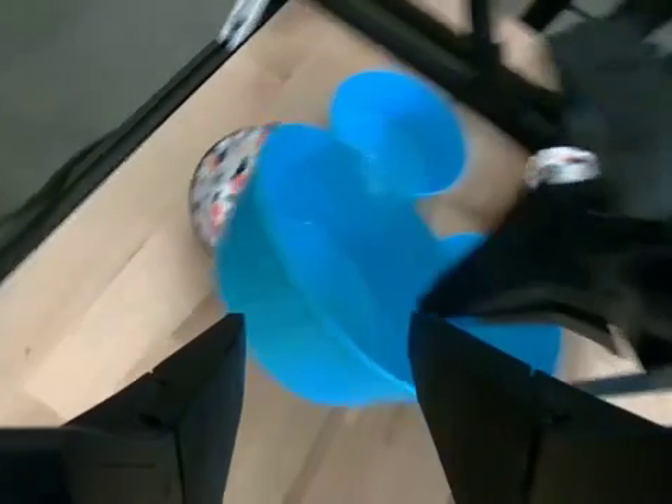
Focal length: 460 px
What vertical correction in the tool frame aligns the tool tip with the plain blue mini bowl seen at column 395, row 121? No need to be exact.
Just 1 inch up.
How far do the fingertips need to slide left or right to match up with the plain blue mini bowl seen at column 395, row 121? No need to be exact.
Maybe 3 inches right.
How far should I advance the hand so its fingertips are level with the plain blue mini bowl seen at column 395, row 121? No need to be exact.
Looks like 13 inches.
